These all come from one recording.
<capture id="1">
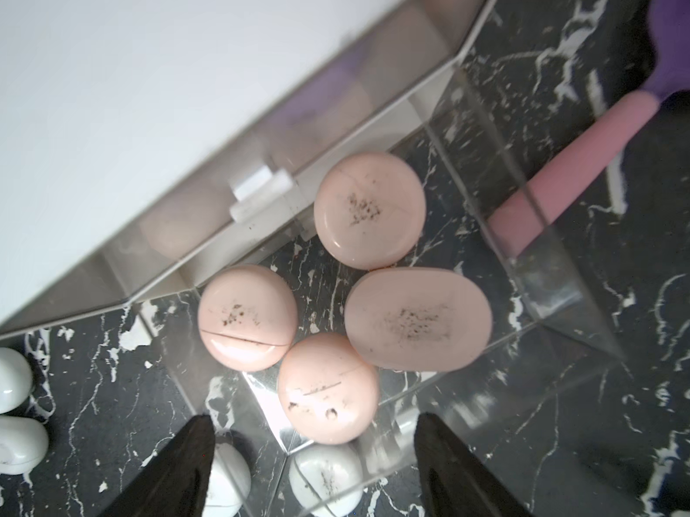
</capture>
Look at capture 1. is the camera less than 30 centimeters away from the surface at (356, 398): yep
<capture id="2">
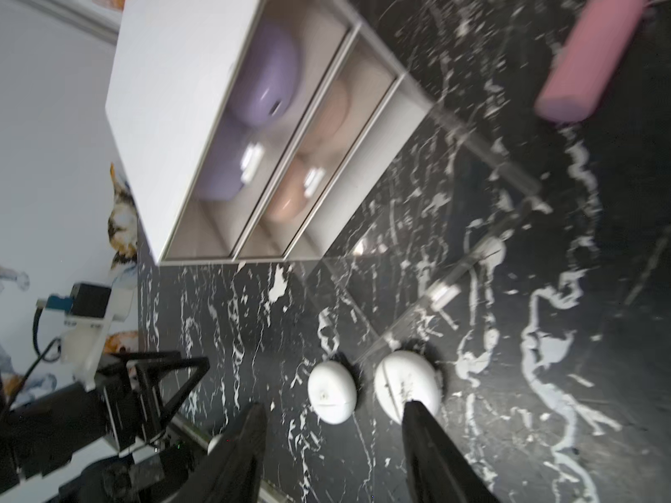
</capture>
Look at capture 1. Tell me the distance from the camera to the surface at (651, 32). 18.9 centimeters
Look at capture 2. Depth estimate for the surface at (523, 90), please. 17.5 centimeters
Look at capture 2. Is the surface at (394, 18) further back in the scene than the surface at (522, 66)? yep
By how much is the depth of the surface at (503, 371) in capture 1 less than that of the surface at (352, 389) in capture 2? 4.3 centimeters
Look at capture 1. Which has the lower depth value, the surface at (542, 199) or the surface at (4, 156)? the surface at (4, 156)
